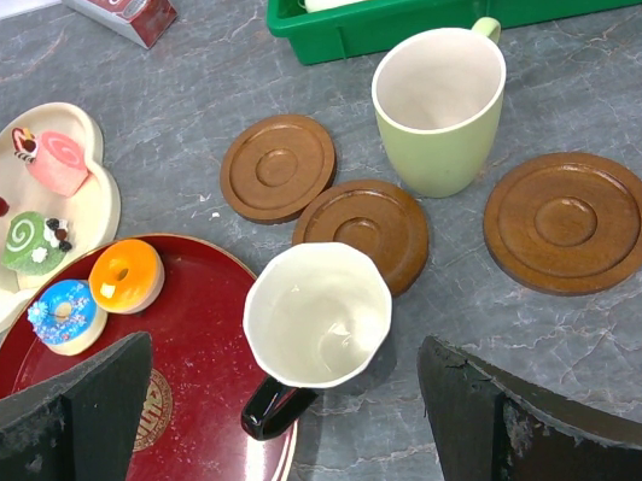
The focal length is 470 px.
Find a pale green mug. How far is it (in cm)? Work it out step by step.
Position in the image: (436, 101)
Edges: (438, 29), (438, 197)
Apparent span = 197 - 29 = 168 px
Physical span ≈ 11.6 cm
Depth = focal length * physical span / apparent span = 470 * 11.6 / 168 = 32.5 cm
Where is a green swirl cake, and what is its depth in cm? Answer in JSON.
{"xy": [24, 234], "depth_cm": 45.8}
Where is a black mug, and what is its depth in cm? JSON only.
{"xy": [316, 315], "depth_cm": 26.9}
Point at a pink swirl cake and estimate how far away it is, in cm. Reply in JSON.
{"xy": [59, 160], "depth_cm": 47.2}
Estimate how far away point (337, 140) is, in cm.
42.8
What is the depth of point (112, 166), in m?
0.51
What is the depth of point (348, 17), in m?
0.40
